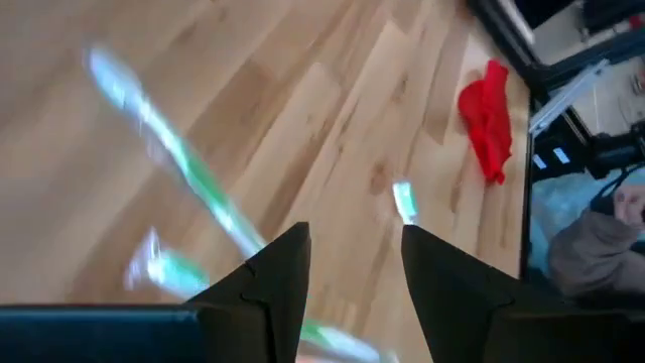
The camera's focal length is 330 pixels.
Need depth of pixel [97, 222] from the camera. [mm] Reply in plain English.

In this image, the depth of pixel [97, 222] is roughly 168 millimeters.

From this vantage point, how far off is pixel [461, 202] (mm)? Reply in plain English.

The distance from the camera to pixel [461, 202] is 371 millimeters.

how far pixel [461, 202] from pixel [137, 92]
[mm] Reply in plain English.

Straight-line distance, pixel [461, 202] to pixel [137, 92]: 330 millimeters.

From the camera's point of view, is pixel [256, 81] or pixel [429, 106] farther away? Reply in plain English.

Between pixel [256, 81] and pixel [429, 106], the one that lies farther from the camera is pixel [429, 106].

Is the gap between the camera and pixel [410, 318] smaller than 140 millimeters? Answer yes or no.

No

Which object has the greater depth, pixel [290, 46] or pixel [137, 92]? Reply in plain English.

Comparing how far pixel [290, 46] and pixel [137, 92] are from the camera, the farther is pixel [290, 46].

